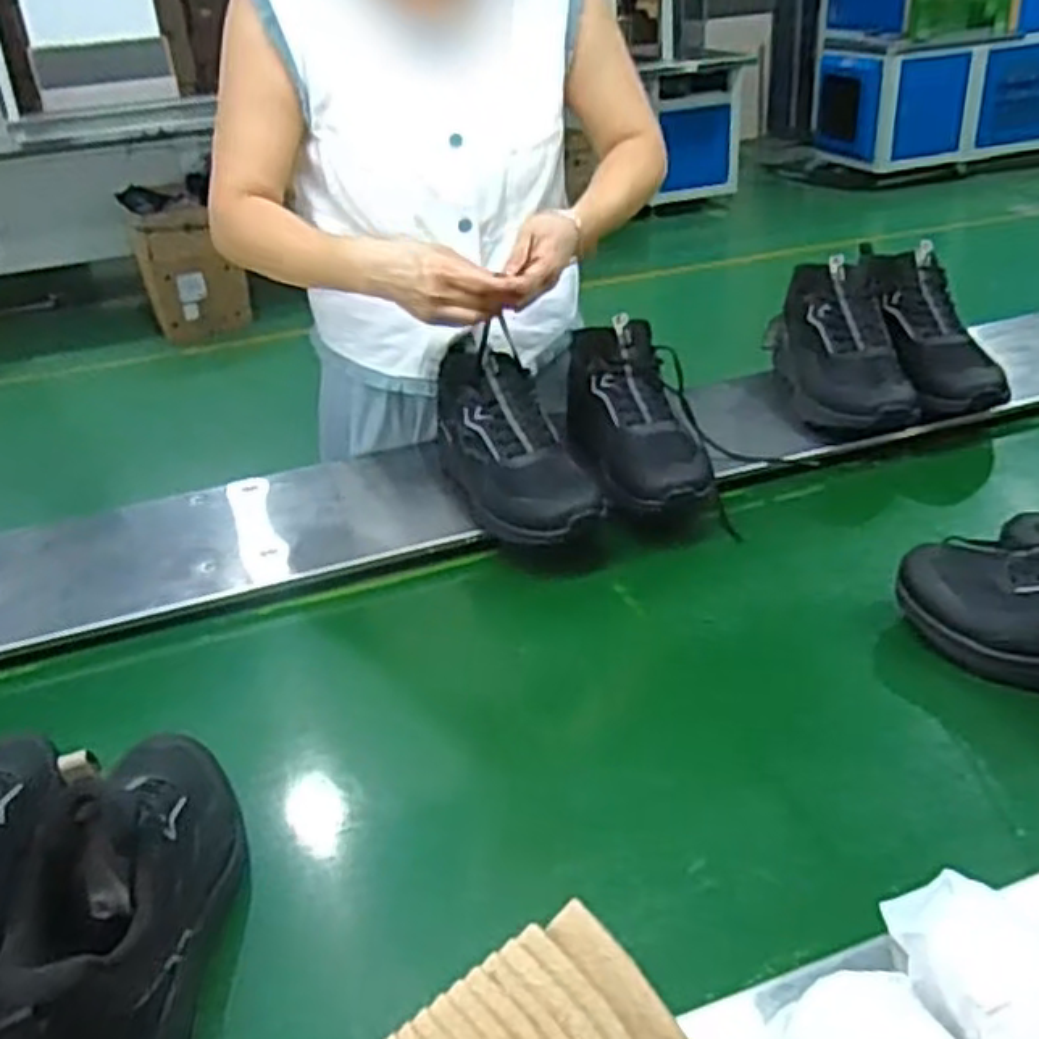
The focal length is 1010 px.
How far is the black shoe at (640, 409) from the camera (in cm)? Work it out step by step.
Opposite edges: (585, 327), (672, 516)
Real span parallel to the image plane ≈ 22.5 cm
Span in pixels = √((672 - 585)² + (516 - 327)²) = 208 px
Distance = focal length × real span / span in pixels = 1010 × 22.5 / 208 = 109.3 cm
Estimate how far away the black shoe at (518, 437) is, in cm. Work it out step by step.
Opposite edges: (448, 347), (567, 544)
Real span parallel to the image plane ≈ 24.5 cm
Span in pixels = √((567 - 448)² + (544 - 347)²) = 230 px
Distance = focal length × real span / span in pixels = 1010 × 24.5 / 230 = 107.6 cm
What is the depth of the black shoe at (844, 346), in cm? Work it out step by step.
Opposite edges: (796, 266), (867, 437)
Real span parallel to the image plane ≈ 22.6 cm
Span in pixels = √((867 - 796)² + (437 - 266)²) = 185 px
Distance = focal length × real span / span in pixels = 1010 × 22.6 / 185 = 123.4 cm
